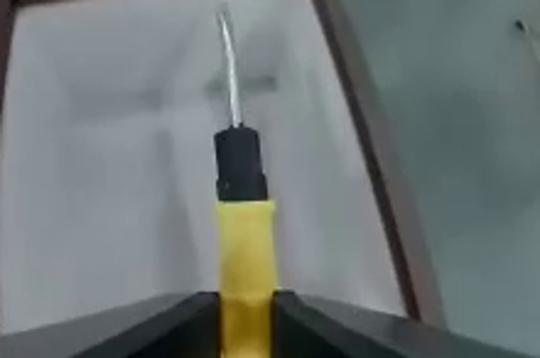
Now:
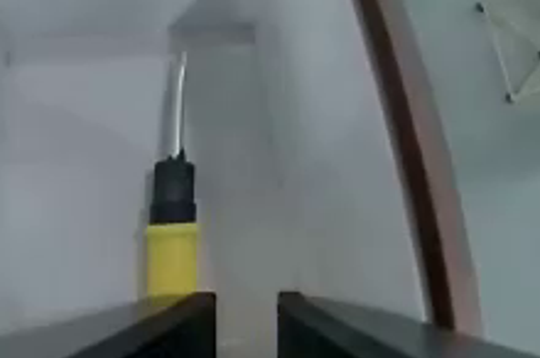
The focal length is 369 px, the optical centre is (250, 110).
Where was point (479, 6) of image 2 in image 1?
[519, 24]
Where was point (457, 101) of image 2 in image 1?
[507, 123]
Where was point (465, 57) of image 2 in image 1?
[510, 78]
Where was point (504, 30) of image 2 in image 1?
out of view
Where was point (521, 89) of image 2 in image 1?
out of view
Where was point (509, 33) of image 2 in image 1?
out of view
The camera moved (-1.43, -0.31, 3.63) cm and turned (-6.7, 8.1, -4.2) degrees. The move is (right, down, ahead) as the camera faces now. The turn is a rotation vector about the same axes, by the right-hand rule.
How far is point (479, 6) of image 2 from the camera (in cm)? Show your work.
Match in image 1: (519, 24)
Lens distortion: too large to triangulate
Depth ≈ 136.2 cm
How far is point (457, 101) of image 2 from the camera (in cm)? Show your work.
Match in image 1: (507, 123)
Lens distortion: too large to triangulate
Depth ≈ 117.6 cm
